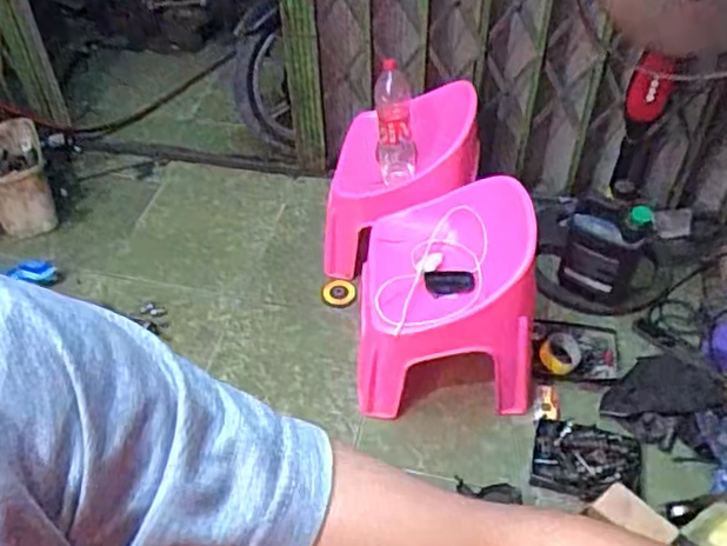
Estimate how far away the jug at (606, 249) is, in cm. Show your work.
Edge pixels: (565, 234), (655, 259)
Real span ≈ 22.6 cm
Span in the image = √((655 − 565)² + (259 − 234)²) = 93 px
Focal length ≈ 720 px
Depth = focal length × real span / span in the image = 720 × 22.6 / 93 = 175.0 cm
